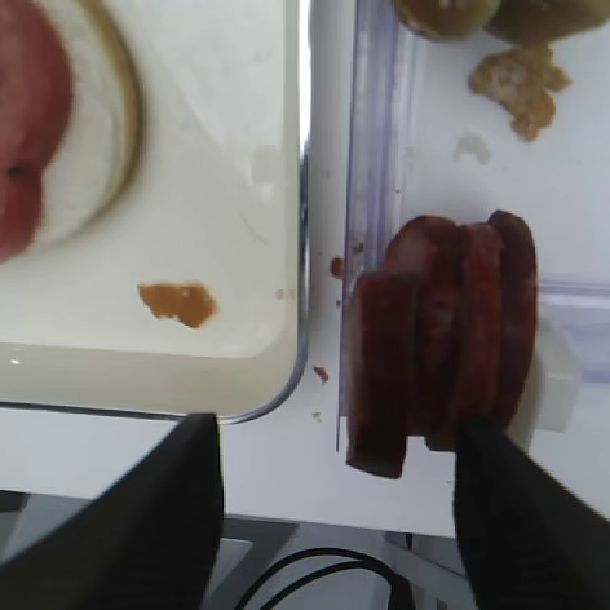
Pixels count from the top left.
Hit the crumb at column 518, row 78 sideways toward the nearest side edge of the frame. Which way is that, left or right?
Right.
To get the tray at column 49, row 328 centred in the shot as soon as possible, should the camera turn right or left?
Left.
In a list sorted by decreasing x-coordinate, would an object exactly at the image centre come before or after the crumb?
After.
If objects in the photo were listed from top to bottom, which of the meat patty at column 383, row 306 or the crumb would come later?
The meat patty.
